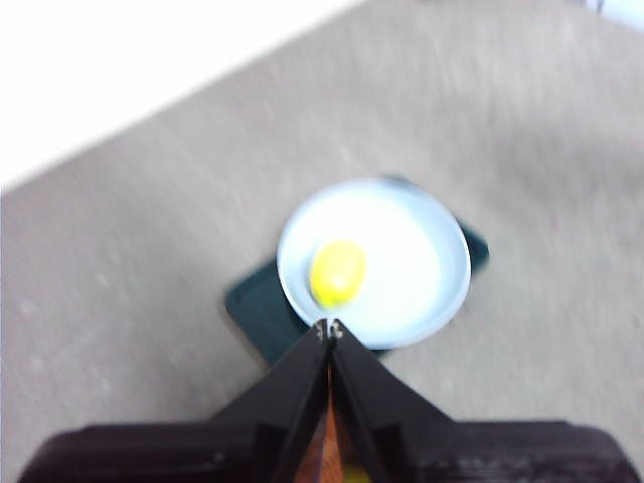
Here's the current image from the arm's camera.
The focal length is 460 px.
Depth estimate for the plate at 423,262, please. Measure in cm. Number only.
=> 51.0
Tell me the distance from the viewpoint to the surface at 237,380. Measure in cm. Number only.
=> 44.7
What distance is the surface at 598,29 from the camera at? Measure in cm. Number only.
=> 77.0
The surface at 181,89 or the surface at 91,449, which one's closer?
=> surface at 91,449
Can you tell how far the surface at 291,223 is from the camera? Measure in cm. Number only.
=> 56.3
